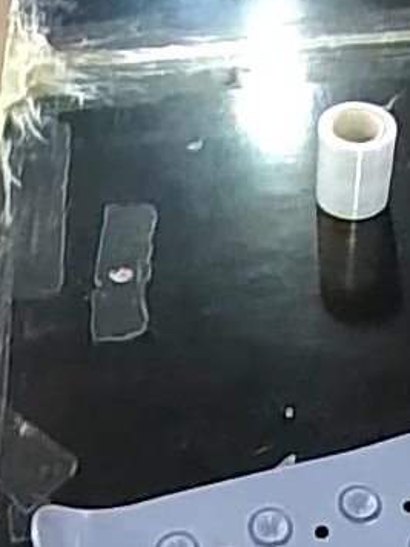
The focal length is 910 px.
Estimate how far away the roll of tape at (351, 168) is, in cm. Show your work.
Edges: (356, 101), (356, 220)
True size ≈ 8.4 cm
Size in pixels = 220 − 101 = 119 px
Distance = focal length × true size ÷ size in pixels = 910 × 8.4 ÷ 119 = 64.2 cm
